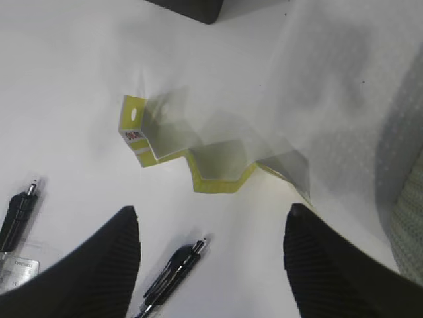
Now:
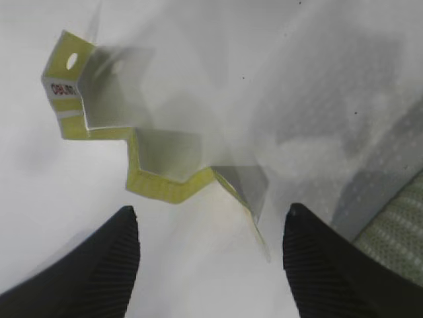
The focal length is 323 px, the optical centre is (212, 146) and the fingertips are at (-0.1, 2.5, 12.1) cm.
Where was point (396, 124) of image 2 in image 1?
[404, 79]
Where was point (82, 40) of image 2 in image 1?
[136, 98]
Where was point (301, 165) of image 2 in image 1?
[331, 139]
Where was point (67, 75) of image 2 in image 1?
[133, 125]
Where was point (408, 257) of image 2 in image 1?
out of view
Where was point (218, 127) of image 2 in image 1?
[252, 129]
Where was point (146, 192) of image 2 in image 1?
[210, 190]
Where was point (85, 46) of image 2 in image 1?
[139, 101]
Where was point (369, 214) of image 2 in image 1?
[408, 163]
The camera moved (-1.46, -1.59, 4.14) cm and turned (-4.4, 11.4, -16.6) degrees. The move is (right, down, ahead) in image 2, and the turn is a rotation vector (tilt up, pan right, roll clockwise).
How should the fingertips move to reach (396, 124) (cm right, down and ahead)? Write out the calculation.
Match in image 1: (404, 79)
Lens distortion: small
Corrected for the turn = (404, 79) rotated by (4.4, -11.4, 16.6) degrees = (341, 105)
Disparity in x = 341 − 396 = -55 px
Pixels from centre = 341 − 212 = 129 px
Depth = (focal length × move right − pixels from centre × move ahead) ÷ disparity = (323 × (-1.46) − 129 × 4.14) ÷ (-55) = (-471.58 − 534.06) ÷ (-55) = -1005.64 ÷ (-55) = 18.3 cm
Right of the camera ≈ 10.2 cm
Down from the camera ≈ -1.2 cm
From the fingertips = (right, down, depth) − fingertips = (10.2, -1.2, 18.3) − (-0.1, 2.5, 12.1) = (10.3, -3.7, 6.2) cm
Is that point where the fingertips would close? no
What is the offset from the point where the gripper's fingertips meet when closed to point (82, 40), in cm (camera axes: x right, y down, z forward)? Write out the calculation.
Match in image 1: (136, 98)
Lens distortion: small
Corrected for the turn = (136, 98) rotated by (4.4, -11.4, 16.6) degrees = (85, 37)
Disparity in x = 85 − 82 = 3 px, too small to triangulate
Depth by eye ≈ 14.8 cm
Right of the camera = (x − centre x) × depth ÷ focal length = (82 − 212) × 14.8 ÷ 323 = -6.0 cm
Down from the camera = (y − centre y) × depth ÷ focal length = (40 − 146) × 14.8 ÷ 323 = -4.9 cm
From the fingertips = (right, down, depth) − fingertips = (-6.0, -4.9, 14.8) − (-0.1, 2.5, 12.1) = (-5.9, -7.4, 2.7) cm
Is that point where the fingertips would close? no
